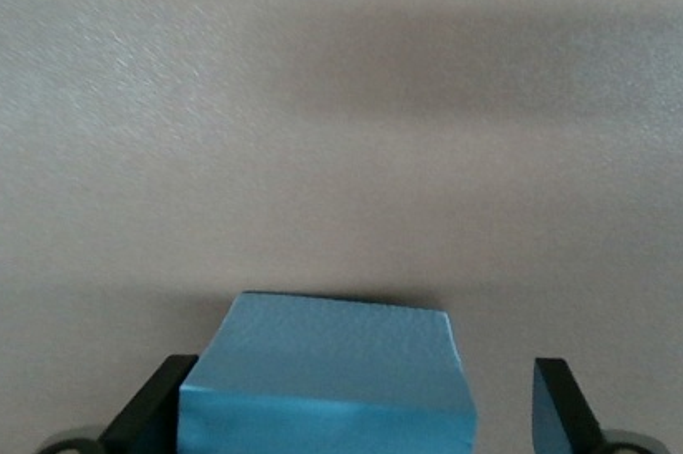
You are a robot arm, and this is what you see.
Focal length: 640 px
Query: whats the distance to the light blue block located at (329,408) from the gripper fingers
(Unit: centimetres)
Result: Something like 3.9 cm.
